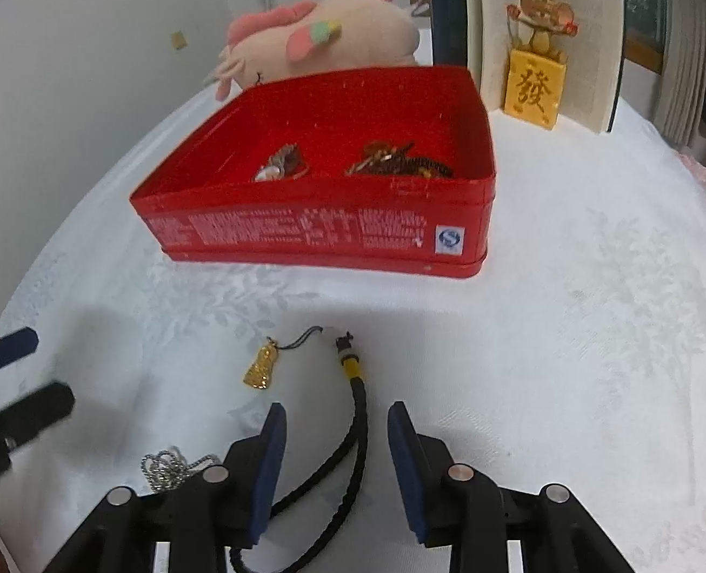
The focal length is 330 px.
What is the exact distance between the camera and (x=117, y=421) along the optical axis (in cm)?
16.4

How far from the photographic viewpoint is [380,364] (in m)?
0.166

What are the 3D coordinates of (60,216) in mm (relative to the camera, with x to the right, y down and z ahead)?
(-1018, -292, 814)

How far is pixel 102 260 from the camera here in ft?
0.938

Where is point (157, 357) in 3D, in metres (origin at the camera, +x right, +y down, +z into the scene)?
(-0.131, 0.045, 0.192)

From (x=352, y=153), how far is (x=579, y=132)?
0.960 ft

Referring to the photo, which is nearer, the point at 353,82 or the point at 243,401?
the point at 243,401

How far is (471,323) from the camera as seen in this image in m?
0.172

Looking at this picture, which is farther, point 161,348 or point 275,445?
point 161,348

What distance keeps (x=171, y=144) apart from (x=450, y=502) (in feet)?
1.924

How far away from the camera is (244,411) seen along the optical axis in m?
0.160

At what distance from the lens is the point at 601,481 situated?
104mm

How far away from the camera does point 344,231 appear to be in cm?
18.6

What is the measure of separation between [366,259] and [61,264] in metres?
0.416

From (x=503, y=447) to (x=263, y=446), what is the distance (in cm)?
10.8

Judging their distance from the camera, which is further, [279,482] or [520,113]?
[520,113]

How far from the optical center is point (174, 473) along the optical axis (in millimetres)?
140

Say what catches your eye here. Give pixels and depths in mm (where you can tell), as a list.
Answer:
- cord [356, 433]
- tin [315, 234]: 193 mm
